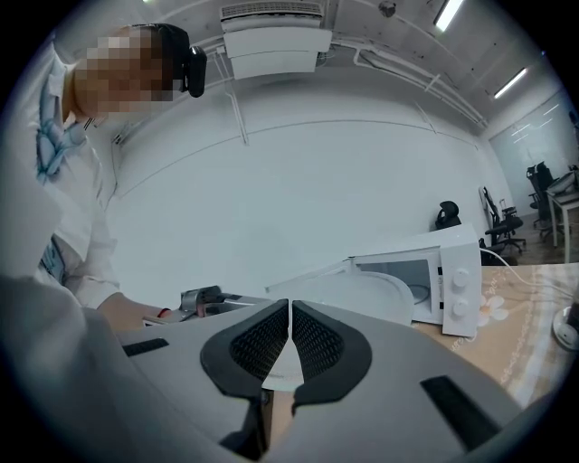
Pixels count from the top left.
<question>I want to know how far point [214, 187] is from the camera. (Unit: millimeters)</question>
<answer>894</answer>
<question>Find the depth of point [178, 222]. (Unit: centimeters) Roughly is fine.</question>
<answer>86</answer>
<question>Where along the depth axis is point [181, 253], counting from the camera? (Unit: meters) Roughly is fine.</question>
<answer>0.83</answer>
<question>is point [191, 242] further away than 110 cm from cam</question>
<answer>no</answer>
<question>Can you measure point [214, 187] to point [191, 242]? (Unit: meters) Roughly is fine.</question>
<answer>0.43</answer>
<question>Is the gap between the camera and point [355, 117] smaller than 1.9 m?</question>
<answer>yes</answer>
